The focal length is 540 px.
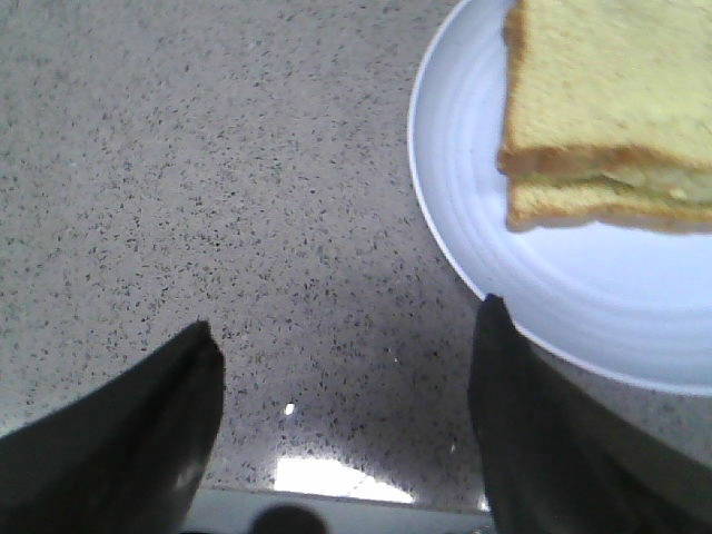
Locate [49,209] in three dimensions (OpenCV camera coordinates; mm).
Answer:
(-181, -19, 324)

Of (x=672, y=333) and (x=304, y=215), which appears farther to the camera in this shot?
(x=304, y=215)

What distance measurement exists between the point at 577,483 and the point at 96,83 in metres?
0.361

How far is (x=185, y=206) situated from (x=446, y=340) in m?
0.163

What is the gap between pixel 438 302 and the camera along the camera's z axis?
0.271 meters

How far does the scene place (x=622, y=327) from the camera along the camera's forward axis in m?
0.248

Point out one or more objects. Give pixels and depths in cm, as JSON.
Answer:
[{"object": "plate", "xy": [579, 279], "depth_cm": 26.0}, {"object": "sandwich", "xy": [606, 106], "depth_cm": 22.1}]

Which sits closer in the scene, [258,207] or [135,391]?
[135,391]

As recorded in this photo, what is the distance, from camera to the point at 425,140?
0.273 meters

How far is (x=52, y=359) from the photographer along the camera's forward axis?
0.293m

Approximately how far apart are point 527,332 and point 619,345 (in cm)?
4.4

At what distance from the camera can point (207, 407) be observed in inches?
4.01

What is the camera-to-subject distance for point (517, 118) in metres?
0.223

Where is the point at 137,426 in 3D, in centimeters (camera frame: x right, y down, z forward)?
(-3.1, 2.6, 7.7)

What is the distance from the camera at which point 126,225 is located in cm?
31.2

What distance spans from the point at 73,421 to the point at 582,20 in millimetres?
248

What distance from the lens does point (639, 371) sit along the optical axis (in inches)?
8.99

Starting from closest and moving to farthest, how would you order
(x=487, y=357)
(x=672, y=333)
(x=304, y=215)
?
1. (x=487, y=357)
2. (x=672, y=333)
3. (x=304, y=215)
